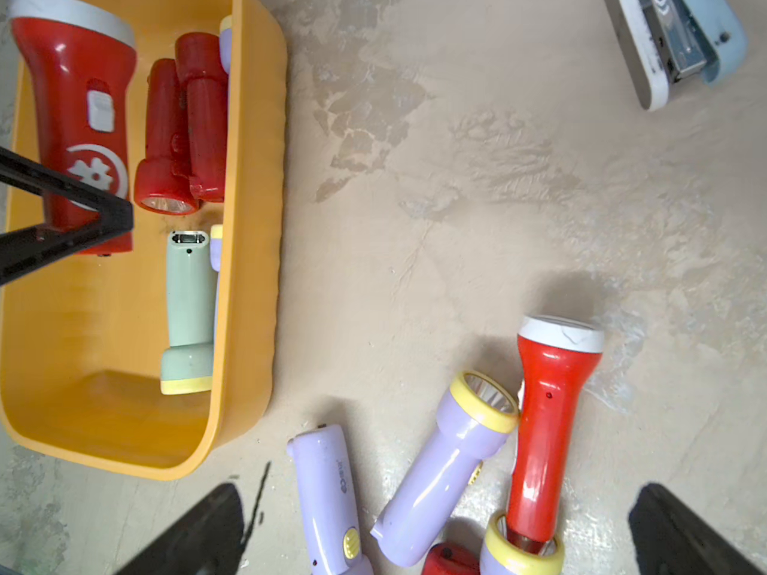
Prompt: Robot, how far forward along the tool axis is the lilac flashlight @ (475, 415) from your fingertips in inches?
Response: 4.5

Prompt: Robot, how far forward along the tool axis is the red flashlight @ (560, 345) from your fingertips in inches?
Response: 4.6

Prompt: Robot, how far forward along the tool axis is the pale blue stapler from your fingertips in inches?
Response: 7.9

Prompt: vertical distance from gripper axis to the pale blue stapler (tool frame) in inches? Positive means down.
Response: -4.1

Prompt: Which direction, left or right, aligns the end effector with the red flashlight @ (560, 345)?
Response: right

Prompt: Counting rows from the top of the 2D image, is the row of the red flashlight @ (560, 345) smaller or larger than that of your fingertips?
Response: smaller

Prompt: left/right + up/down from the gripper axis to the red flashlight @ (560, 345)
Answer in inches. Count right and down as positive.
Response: [2.5, 1.4]

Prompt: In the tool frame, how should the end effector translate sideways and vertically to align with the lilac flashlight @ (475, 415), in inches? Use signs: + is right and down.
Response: [0.8, 3.2]

